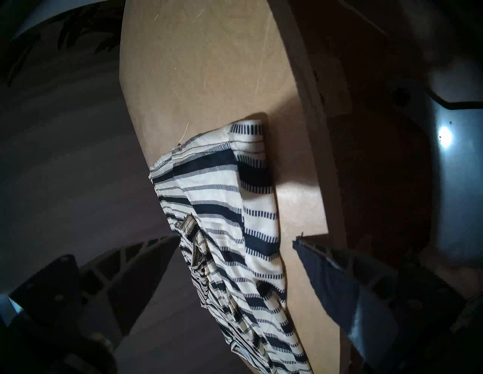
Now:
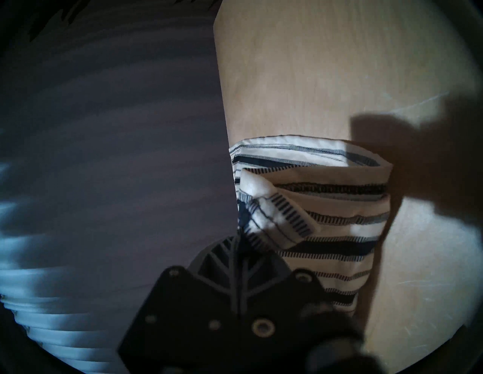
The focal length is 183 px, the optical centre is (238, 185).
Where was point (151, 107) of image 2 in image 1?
[85, 152]
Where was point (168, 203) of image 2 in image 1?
[118, 237]
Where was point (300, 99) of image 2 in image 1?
[161, 137]
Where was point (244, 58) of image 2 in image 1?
[136, 109]
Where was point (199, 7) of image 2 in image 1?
[116, 54]
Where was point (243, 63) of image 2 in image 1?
[137, 113]
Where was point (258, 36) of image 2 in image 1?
[137, 95]
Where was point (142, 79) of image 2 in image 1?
[73, 128]
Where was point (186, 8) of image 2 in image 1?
[104, 57]
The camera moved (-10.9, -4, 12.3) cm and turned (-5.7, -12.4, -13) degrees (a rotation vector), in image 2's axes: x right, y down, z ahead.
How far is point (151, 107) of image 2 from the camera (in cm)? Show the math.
In image 1: (85, 152)
Lens distortion: too large to triangulate
Depth ≈ 84.2 cm
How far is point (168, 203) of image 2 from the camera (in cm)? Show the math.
In image 1: (118, 237)
Lens distortion: too large to triangulate
Depth ≈ 98.4 cm
